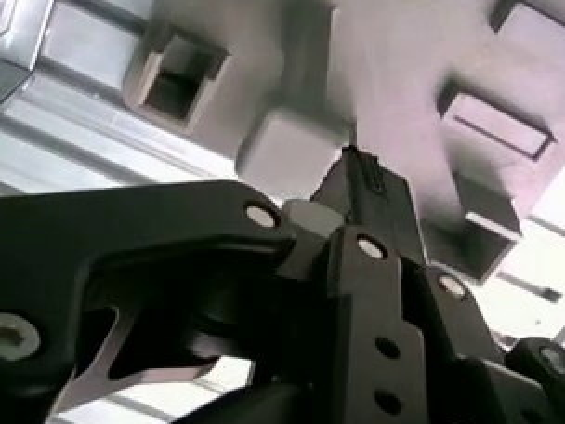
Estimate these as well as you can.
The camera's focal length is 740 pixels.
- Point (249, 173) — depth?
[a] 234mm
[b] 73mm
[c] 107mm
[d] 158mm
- a
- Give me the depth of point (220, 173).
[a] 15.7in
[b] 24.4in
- a
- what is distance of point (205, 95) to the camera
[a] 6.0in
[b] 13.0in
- b
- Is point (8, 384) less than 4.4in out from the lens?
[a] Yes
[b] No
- a
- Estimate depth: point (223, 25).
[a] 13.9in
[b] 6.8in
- a
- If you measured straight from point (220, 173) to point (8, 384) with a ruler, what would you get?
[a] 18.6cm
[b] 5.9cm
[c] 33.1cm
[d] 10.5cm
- c
